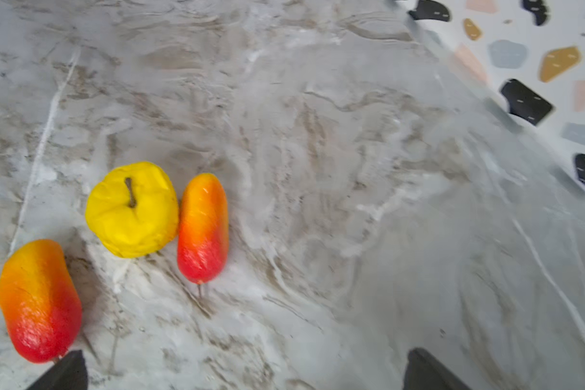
Is it wrong to say the yellow fruit near (130, 215) isn't to the left of the orange-yellow oblong fruit near (37, 295)?
Options: yes | no
Answer:
no
False or true: from the camera, it is false that the orange-yellow oblong fruit near (37, 295) is right of the yellow fruit near (130, 215)?
Options: true | false
Answer:
true
Suppose the picture is drawn on a screen starting at its bottom row. Which shows up first, the orange-yellow oblong fruit near (37, 295) or the yellow fruit near (130, 215)?
Options: the orange-yellow oblong fruit | the yellow fruit
Answer:
the orange-yellow oblong fruit
A horizontal line sweeps down the photo from the top edge. Which of the yellow fruit near (130, 215) or the orange-yellow oblong fruit near (37, 295) does it touch first?
Options: the orange-yellow oblong fruit | the yellow fruit
Answer:
the yellow fruit
